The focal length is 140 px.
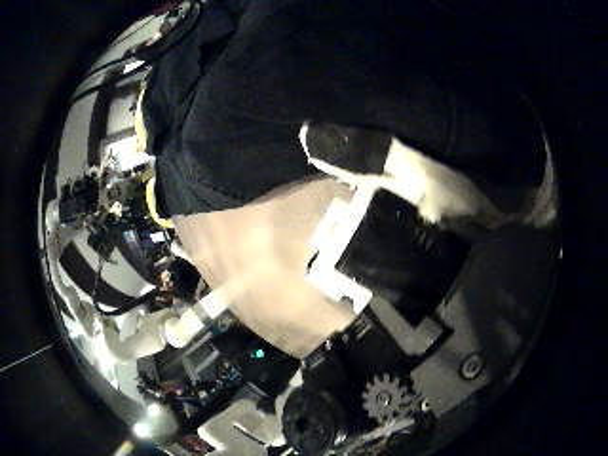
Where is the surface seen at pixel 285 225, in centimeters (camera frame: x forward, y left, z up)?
(10.1, 1.0, -0.1)

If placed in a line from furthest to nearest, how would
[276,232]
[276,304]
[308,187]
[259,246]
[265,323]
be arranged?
[265,323], [276,304], [259,246], [276,232], [308,187]

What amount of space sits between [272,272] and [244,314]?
25.8cm

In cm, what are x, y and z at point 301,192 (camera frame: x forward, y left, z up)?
(8.3, -0.1, 1.9)

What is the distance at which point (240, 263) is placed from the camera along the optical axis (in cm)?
17.4

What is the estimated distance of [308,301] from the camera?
12.4cm

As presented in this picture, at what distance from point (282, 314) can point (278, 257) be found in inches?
4.07

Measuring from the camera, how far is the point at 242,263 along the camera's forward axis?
0.17 meters

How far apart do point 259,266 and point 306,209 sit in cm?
9.5

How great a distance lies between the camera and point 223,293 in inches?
12.98

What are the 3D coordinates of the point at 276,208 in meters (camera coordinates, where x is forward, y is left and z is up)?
(0.100, 0.016, 0.011)

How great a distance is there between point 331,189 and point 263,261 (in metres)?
0.10

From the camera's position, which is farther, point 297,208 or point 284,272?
point 284,272

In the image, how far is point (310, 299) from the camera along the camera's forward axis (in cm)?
12.1

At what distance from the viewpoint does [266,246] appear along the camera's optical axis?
12.4 centimetres

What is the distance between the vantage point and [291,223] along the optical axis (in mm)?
97

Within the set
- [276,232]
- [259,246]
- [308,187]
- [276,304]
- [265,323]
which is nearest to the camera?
[308,187]

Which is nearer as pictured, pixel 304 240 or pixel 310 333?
pixel 304 240

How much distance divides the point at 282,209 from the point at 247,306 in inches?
9.56

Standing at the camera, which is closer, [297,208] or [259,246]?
[297,208]

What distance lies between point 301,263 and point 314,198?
0.05 meters

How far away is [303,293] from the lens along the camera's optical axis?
0.12 m

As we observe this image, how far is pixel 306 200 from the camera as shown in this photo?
0.273ft
